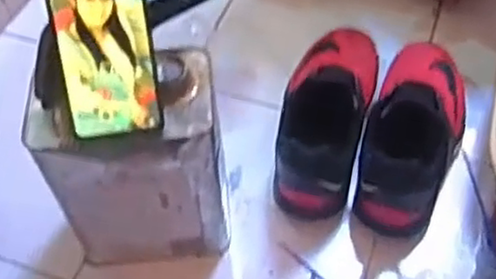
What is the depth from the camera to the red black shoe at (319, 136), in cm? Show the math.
Edge pixels: (346, 28), (297, 217)
Physical size parallel to the image plane ≈ 23.7 cm
Apparent size = sqrt((346 - 297)^2 + (217 - 28)^2) = 195 px
Focal length ≈ 670 px
Distance from the camera = focal length * physical size / apparent size = 670 * 23.7 / 195 = 81.4 cm
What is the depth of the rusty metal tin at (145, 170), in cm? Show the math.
Edge pixels: (158, 49), (158, 260)
Physical size parallel to the image plane ≈ 21.6 cm
Apparent size = 260 - 49 = 211 px
Distance from the camera = focal length * physical size / apparent size = 670 * 21.6 / 211 = 68.6 cm
